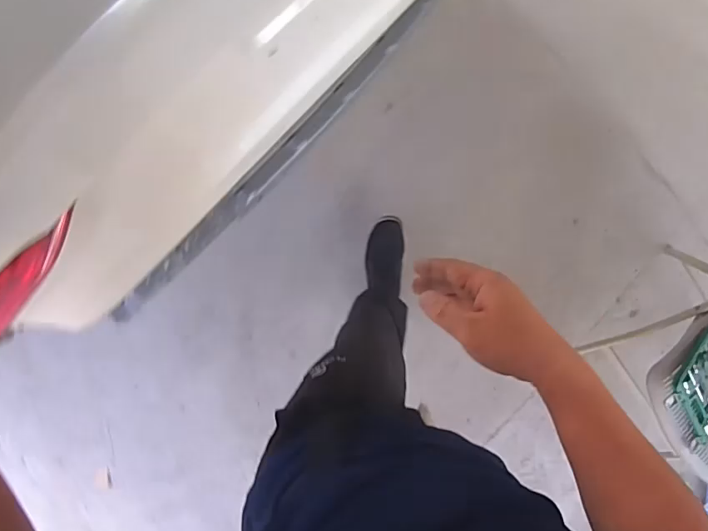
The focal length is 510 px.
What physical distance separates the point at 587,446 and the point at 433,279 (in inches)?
8.29

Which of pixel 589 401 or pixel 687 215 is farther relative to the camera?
pixel 687 215

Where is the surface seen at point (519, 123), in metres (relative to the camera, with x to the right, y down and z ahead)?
(0.490, -0.443, 1.460)

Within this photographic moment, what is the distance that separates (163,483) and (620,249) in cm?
158.6

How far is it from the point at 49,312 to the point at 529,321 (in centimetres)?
55.0

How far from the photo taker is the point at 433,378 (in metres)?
1.318

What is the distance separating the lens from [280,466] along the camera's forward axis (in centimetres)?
50.6

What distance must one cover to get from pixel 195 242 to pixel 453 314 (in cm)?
61.0

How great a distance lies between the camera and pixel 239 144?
644 mm

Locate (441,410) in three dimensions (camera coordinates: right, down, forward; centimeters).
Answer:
(23.5, 39.4, 133.7)

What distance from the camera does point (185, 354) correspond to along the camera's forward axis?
1370 mm

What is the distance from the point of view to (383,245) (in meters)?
1.294

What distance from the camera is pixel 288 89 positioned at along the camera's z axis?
64.1cm

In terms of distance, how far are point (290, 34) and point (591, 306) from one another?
1.243 metres

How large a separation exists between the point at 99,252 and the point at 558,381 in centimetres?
52.4

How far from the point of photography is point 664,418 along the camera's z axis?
0.972 m

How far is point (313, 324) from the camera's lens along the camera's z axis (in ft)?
4.703

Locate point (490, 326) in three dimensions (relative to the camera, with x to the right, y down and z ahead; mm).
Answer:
(112, 50, 406)

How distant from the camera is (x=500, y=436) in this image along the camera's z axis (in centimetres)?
137.2
